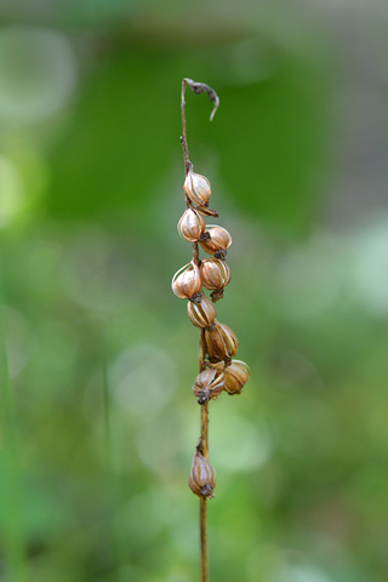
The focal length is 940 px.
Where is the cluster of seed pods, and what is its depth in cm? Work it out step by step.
Location: (206, 312)
Endpoints: (192, 169), (211, 496)
Apparent span = √((211 − 192)² + (496 − 169)²) = 328 px
Physical span ≈ 4.9 cm
Distance = focal length × physical span ÷ apparent span = 940 × 4.9 ÷ 328 = 14.0 cm
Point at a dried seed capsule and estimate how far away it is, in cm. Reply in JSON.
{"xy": [201, 477], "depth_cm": 14.1}
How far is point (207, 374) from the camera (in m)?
0.141
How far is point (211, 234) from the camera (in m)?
0.141
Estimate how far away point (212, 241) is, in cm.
14.1
